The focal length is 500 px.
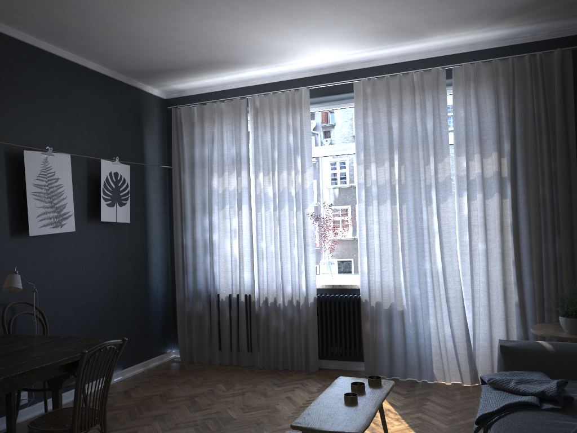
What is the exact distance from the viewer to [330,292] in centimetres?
500

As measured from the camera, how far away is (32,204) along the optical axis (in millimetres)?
3873

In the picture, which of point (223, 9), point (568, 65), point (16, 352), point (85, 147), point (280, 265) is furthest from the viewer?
point (280, 265)

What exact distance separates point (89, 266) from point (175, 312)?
1.38 m

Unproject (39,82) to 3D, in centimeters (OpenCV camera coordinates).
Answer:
(-204, -117, 409)

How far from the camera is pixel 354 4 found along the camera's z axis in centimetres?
364

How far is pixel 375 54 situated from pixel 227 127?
166 cm

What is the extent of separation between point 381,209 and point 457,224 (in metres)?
0.68

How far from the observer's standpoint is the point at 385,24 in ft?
13.2

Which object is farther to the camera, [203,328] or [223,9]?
[203,328]

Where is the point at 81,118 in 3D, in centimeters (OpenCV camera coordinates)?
(-187, -96, 451)

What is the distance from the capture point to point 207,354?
5298mm

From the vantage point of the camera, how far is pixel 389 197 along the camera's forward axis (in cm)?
462

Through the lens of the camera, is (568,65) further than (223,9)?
Yes

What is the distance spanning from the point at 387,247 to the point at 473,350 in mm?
1140

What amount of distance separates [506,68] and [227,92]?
2779 mm

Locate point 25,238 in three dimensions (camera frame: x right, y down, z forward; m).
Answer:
(-2.06, 0.11, 3.91)

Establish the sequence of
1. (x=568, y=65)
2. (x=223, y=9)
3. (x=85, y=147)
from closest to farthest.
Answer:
(x=223, y=9), (x=568, y=65), (x=85, y=147)

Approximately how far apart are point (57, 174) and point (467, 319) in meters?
3.69

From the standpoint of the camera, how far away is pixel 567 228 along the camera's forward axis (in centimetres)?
405

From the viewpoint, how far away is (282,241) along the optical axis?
16.3ft

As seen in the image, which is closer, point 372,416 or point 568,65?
point 372,416

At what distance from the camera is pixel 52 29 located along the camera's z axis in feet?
12.7
